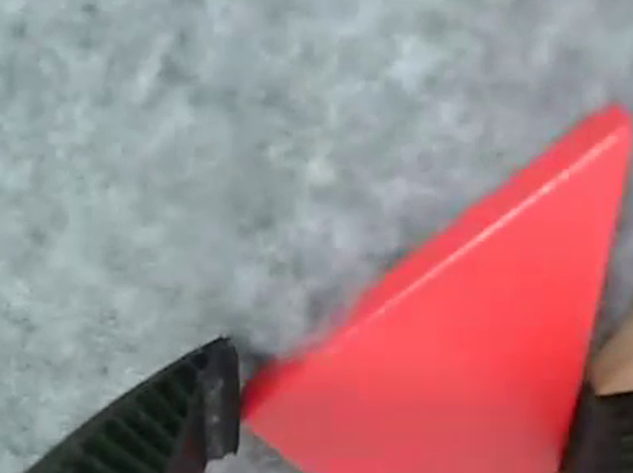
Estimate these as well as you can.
<question>Let me know whether the red triangle at (461, 398) is farther from the camera than 20 cm.</question>
<answer>No.</answer>
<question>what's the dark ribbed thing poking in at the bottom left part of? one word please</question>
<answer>gripper</answer>
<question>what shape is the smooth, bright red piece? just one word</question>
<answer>triangle</answer>
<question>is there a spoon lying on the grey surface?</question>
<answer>no, there isn't</answer>
<question>How far back from the lens is the point at (607, 53)? Use a full sentence.</question>
<answer>From the viewpoint of this photo, the point at (607, 53) is 9.7 cm away.</answer>
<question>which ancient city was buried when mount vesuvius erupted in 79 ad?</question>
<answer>pompeii</answer>
